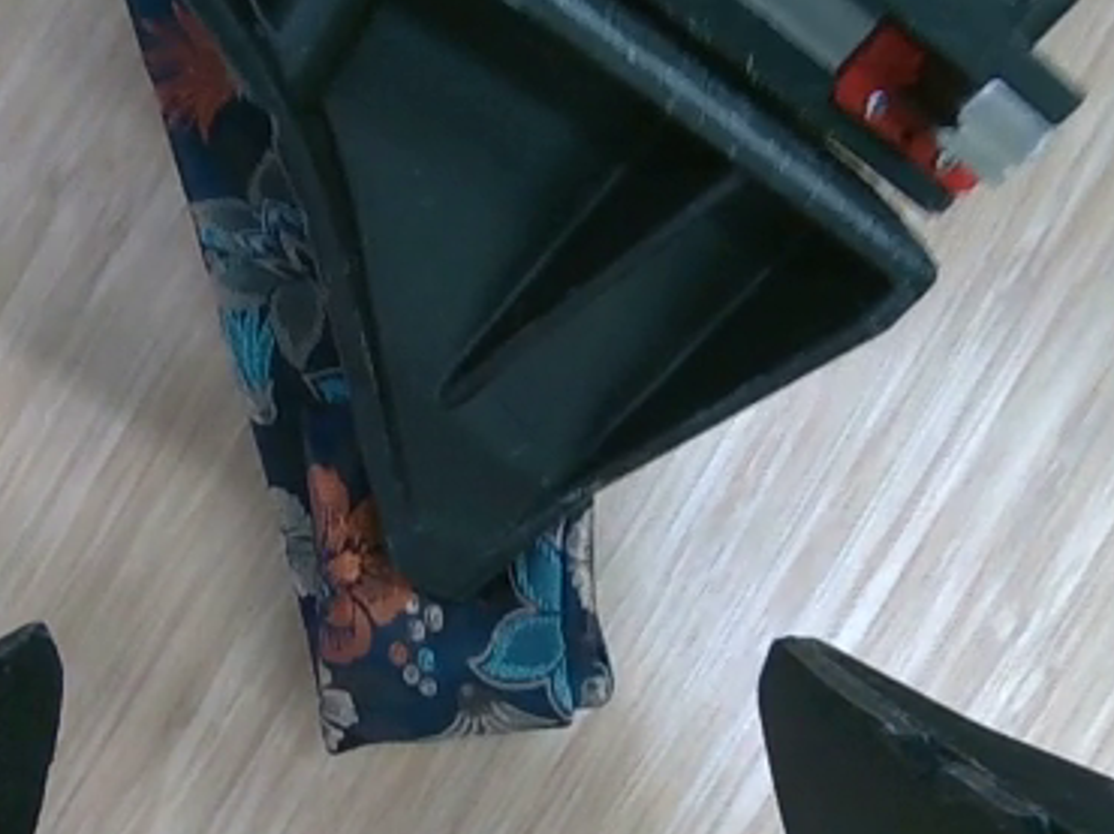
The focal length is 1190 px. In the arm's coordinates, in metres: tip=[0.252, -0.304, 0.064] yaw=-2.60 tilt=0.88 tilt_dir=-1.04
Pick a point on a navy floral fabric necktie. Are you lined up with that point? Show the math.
Navy floral fabric necktie: pixel (413, 666)
Spot straight below the gripper: (418, 633)
Offset right in the picture ~ 0.000 m
Offset up in the picture ~ -0.004 m
Picture right, in the arm's axes = (cos(yaw), sin(yaw)) = (cos(-2.60), sin(-2.60)) = (-0.857, -0.516)
Picture up, in the arm's axes = (-sin(yaw), cos(yaw)) = (0.516, -0.857)
Move = offset right * picture right + offset up * picture up = 0.000 * (-0.857, -0.516) + (-0.004) * (0.516, -0.857) = (-0.002, 0.003) m
New position = tip + move = (0.252, -0.304) + (-0.002, 0.003) = (0.250, -0.301) m
Distance to move = sqrt((-0.002)**2 + 0.003**2) = 0.004 m
Lined up (within 0.02 m)? 0.004 < 0.02, so yes
